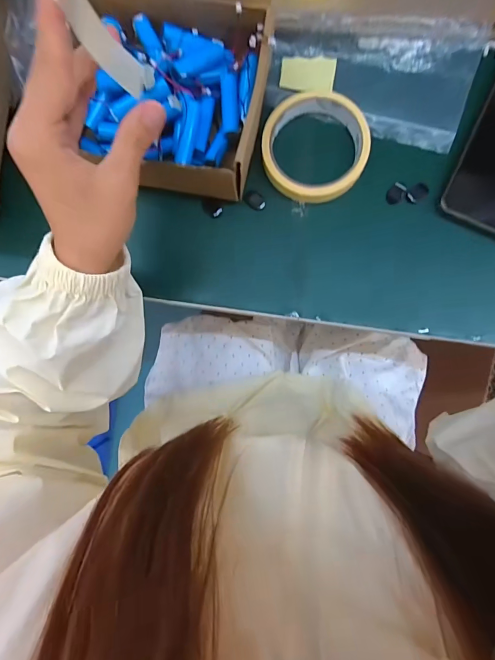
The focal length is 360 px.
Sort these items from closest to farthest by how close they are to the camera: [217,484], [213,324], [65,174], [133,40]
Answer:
[65,174]
[217,484]
[133,40]
[213,324]

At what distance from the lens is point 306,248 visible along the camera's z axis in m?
0.33

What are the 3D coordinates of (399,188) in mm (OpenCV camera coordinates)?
(138, -128, 323)

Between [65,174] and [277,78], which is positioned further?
[277,78]

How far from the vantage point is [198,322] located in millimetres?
461

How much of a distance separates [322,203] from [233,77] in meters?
0.13

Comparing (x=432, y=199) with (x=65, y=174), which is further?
(x=432, y=199)

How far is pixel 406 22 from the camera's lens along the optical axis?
12.44 inches

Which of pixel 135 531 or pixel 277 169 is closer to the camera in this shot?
pixel 135 531

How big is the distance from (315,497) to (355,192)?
260 millimetres

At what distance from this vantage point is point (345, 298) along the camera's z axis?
33.0 cm

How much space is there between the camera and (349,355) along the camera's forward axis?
0.45 m

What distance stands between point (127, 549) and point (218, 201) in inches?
10.84

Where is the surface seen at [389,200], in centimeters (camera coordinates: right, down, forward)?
(13.0, -11.9, 32.5)

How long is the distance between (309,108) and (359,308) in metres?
0.19

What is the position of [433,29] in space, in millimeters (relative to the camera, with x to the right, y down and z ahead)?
(166, -268, 317)

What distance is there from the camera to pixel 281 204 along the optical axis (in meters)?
0.33

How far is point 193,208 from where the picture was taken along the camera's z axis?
0.34 meters

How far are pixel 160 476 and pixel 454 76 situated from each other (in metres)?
0.41

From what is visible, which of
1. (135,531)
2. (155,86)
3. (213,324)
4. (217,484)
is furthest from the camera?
(213,324)

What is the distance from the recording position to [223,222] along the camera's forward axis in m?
0.34

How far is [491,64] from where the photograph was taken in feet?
1.06

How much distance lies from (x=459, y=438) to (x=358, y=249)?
0.18 m
